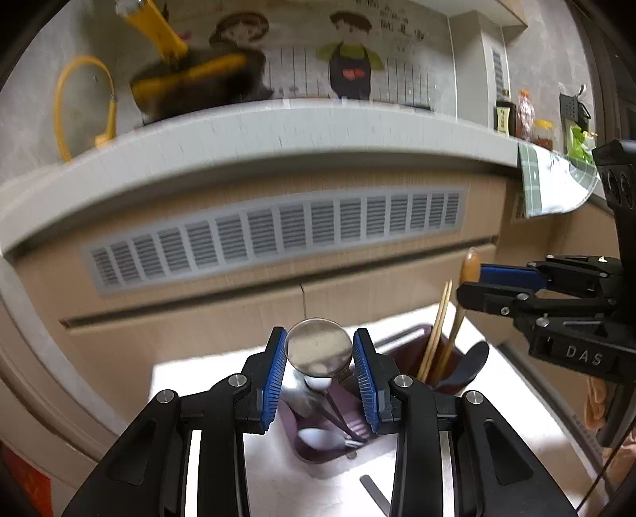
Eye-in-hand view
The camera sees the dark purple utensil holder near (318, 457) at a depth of 143 millimeters.
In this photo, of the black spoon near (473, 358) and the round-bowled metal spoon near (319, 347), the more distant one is the black spoon.
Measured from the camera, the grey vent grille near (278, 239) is 295 millimeters away.
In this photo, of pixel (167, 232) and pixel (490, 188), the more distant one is pixel (490, 188).
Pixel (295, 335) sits 126 millimeters from the camera.
